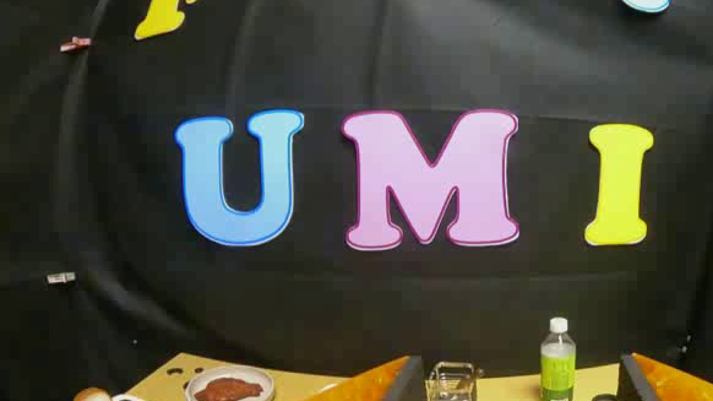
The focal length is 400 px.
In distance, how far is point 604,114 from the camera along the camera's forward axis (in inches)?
29.86

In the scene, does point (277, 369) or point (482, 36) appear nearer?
point (482, 36)

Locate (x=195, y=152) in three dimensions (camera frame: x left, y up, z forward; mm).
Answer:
(414, 126, 938)

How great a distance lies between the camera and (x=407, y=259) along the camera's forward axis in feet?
2.819

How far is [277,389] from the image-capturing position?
81.9 centimetres

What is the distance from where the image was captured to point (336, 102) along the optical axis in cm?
87.0

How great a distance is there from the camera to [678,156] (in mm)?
724

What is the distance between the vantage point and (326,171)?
2.890 feet

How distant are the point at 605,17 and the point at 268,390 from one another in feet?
4.140

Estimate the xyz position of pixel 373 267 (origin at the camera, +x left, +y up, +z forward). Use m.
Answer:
(-0.031, -0.166, 0.875)

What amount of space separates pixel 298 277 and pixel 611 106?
33.55 inches

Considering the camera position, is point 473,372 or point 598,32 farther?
point 598,32

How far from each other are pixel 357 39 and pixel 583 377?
996 millimetres

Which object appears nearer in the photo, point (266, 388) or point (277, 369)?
point (266, 388)

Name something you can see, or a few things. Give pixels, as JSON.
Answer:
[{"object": "wire basket", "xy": [452, 391]}]

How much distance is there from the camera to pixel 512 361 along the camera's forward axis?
0.828 meters

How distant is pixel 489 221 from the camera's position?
2.687ft

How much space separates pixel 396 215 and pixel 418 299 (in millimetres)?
218
